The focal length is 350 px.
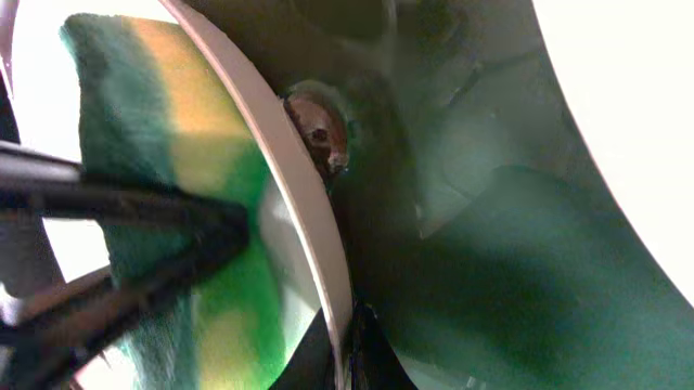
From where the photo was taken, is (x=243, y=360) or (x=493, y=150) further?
(x=243, y=360)

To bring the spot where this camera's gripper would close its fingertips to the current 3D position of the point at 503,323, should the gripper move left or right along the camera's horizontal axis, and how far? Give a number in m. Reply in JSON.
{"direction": "right", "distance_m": 0.035}

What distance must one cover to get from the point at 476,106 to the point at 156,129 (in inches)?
2.83

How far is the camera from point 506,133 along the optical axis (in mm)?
65

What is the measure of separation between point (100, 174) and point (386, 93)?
0.219 ft

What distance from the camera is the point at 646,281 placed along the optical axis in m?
0.059

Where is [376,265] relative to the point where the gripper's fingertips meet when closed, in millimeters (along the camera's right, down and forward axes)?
(8, -17, -7)

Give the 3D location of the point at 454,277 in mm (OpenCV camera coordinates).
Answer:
(25, 19, 78)

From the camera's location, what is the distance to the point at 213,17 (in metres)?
0.097

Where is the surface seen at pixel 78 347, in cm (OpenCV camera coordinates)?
(-5.5, 3.2, 7.2)

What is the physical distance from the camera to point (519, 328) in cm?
7.4

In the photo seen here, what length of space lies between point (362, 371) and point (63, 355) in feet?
0.200

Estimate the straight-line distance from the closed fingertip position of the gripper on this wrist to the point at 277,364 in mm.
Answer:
32

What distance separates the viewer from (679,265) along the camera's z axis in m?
0.056

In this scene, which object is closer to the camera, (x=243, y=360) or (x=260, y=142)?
(x=260, y=142)

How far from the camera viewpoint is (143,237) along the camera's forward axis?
0.280 feet

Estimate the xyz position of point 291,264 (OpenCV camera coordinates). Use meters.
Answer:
(-0.015, 0.021, 0.101)

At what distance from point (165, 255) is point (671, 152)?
104 millimetres

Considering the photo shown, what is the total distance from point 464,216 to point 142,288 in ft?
0.248

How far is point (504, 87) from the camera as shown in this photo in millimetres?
63

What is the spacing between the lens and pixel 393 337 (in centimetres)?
9.2

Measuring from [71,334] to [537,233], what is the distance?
3.85 inches

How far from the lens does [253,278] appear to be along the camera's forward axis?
10.5cm
